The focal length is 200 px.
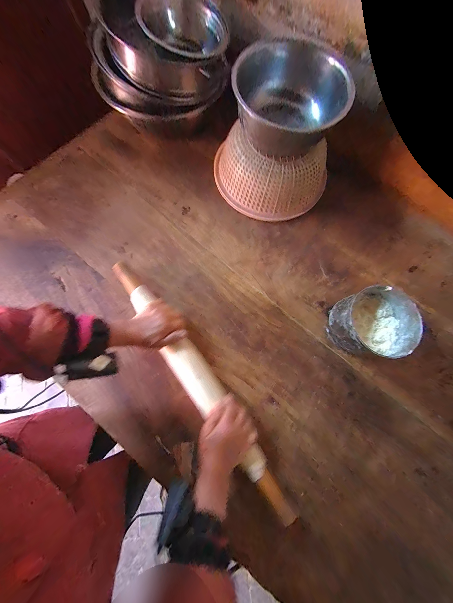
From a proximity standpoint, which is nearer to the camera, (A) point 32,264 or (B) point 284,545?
(B) point 284,545

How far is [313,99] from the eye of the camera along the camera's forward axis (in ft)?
1.405

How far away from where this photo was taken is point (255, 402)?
42.0cm

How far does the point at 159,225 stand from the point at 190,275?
0.157 m

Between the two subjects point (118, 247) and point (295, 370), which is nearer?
point (295, 370)

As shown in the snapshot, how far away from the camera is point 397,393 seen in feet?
1.414

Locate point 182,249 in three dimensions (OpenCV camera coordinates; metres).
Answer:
(-0.107, -0.127, 0.494)

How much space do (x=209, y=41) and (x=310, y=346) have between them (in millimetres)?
741

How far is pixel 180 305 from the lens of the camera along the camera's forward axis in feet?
1.492

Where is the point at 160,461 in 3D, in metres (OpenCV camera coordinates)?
(-0.127, 0.310, 0.389)

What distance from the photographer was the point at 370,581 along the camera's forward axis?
1.240ft

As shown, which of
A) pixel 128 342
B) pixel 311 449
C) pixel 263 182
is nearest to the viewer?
pixel 128 342

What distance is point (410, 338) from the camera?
1.284ft

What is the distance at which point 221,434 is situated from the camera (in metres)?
0.339

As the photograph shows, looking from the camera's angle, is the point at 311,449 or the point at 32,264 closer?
the point at 311,449

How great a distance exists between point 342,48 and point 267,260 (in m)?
0.480

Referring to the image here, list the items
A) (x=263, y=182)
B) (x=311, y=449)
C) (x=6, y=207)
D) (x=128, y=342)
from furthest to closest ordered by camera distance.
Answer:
(x=6, y=207) > (x=263, y=182) > (x=311, y=449) > (x=128, y=342)

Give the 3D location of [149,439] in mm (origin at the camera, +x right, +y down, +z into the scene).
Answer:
(-155, 279, 407)

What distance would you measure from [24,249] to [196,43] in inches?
24.73

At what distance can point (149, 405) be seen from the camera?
16.79 inches

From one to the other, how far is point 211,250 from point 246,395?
0.342 m

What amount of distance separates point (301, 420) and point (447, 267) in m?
0.514

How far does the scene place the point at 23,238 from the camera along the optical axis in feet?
1.612
